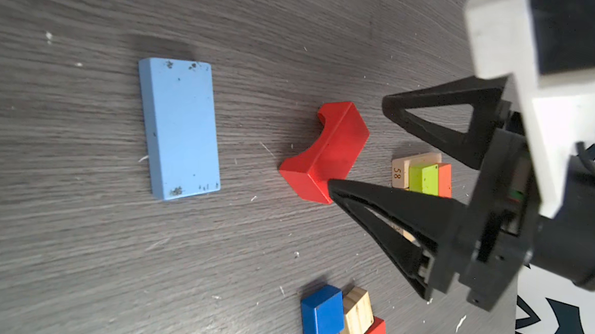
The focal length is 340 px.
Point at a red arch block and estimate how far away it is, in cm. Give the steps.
Location: (325, 162)
Edge pixels: (298, 195), (357, 110)
Apparent size = √((357 − 298)² + (195 − 110)²) = 103 px
Physical size ≈ 6.6 cm
Depth = focal length × physical size ÷ apparent size = 340 × 6.6 ÷ 103 = 21.8 cm
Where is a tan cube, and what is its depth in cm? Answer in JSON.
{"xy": [359, 317], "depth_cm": 27.6}
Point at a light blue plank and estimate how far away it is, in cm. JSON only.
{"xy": [175, 83], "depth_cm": 15.7}
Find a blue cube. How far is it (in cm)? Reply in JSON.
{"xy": [322, 307], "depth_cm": 24.0}
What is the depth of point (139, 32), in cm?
15.8
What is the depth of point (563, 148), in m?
0.127
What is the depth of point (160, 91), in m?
0.153
